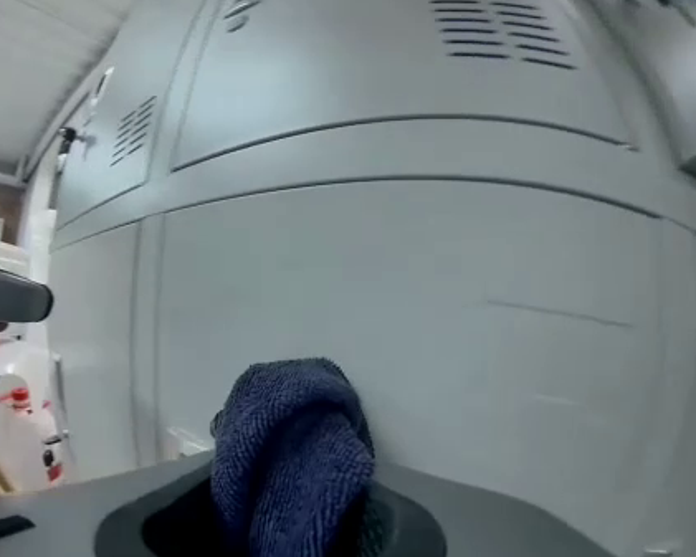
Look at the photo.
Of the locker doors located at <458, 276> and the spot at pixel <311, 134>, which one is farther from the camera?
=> The spot at pixel <311, 134>
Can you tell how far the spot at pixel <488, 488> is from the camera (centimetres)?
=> Approximately 7.9 centimetres
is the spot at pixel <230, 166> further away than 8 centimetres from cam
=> Yes
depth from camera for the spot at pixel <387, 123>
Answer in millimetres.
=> Approximately 112 millimetres
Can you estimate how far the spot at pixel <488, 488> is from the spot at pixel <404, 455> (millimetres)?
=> Approximately 39 millimetres
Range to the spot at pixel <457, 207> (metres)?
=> Approximately 0.101 metres
